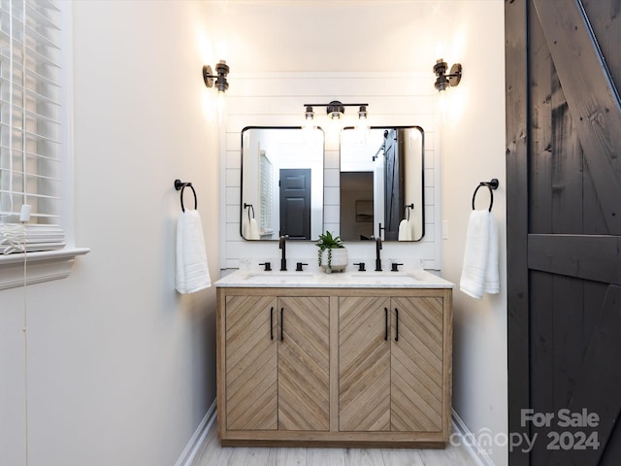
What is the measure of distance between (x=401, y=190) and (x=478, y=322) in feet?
3.42

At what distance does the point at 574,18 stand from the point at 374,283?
4.35 ft

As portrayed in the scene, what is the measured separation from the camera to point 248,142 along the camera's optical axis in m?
2.31

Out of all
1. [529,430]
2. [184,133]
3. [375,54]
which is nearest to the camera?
[529,430]

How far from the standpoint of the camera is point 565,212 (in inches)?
38.5

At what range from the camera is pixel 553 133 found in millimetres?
1021

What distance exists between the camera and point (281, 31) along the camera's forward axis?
209 centimetres

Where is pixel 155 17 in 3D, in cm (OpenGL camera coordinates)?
(-69, 95, -134)

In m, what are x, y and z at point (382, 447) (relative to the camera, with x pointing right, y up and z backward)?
(0.42, -1.25, -1.77)

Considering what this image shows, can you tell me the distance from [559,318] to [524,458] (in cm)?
62

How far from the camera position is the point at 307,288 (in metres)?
1.75

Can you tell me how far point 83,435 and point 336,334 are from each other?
117 cm

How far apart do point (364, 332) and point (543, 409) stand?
841 millimetres

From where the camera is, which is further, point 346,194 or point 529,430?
point 346,194

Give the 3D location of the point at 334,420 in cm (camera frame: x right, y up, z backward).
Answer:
(14, -107, -173)

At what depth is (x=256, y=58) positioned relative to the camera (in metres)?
2.21

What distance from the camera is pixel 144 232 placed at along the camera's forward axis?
1257 mm

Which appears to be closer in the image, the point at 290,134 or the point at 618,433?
the point at 618,433

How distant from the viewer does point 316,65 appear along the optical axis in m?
2.25

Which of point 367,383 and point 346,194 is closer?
point 367,383

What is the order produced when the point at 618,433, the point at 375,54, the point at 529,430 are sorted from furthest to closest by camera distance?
1. the point at 375,54
2. the point at 529,430
3. the point at 618,433

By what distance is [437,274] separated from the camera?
7.42 ft

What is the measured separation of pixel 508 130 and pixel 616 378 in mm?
957
